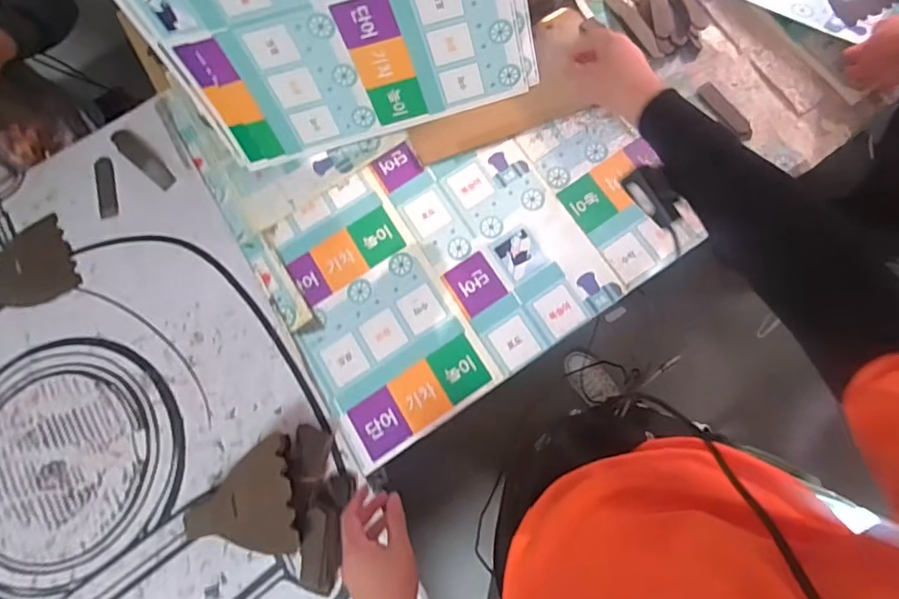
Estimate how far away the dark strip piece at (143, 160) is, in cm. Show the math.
Edges: (115, 131), (173, 185)
Real size ≈ 14.3 cm
Size in pixels = √((173 - 115)² + (185 - 131)²) = 79 px
Focal length ≈ 520 px
Distance = focal length × real size / size in pixels = 520 × 14.3 / 79 = 94.1 cm
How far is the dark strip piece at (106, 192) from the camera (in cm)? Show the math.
Edges: (102, 157), (109, 218)
Real size ≈ 11.0 cm
Size in pixels = √((109 - 102)² + (218 - 157)²) = 61 px
Distance = focal length × real size / size in pixels = 520 × 11.0 / 61 = 93.8 cm
